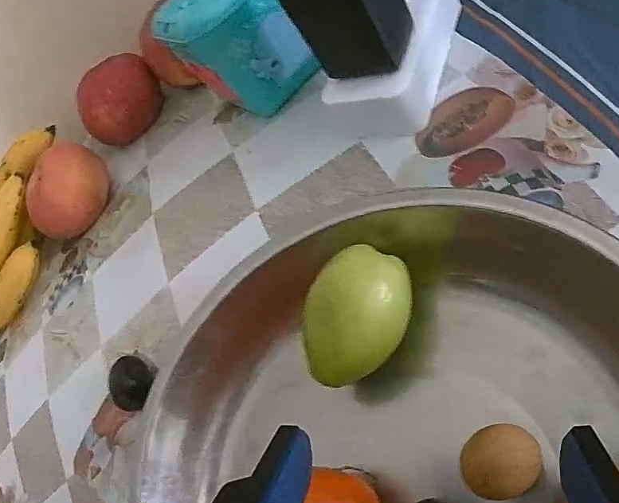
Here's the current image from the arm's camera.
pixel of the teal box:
(236, 25)
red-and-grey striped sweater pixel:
Not in view.
